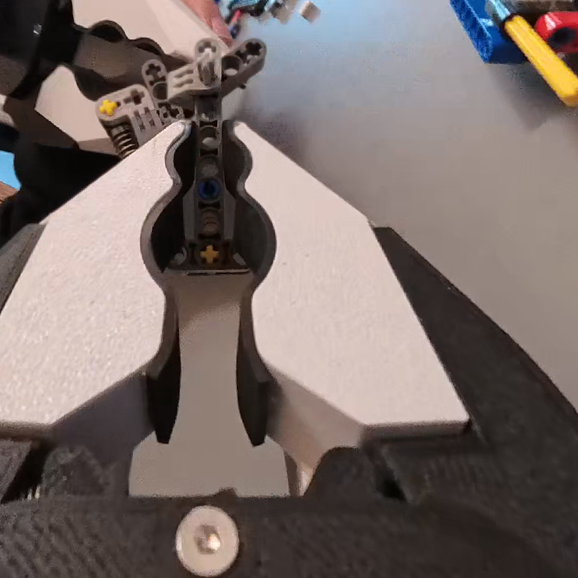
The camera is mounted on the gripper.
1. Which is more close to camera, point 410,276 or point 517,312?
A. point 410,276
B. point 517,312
A.
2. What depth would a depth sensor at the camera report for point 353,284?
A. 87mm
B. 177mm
A.
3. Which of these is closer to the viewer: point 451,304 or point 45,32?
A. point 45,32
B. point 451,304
B.
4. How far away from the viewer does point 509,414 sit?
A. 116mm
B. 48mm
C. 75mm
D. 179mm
C.
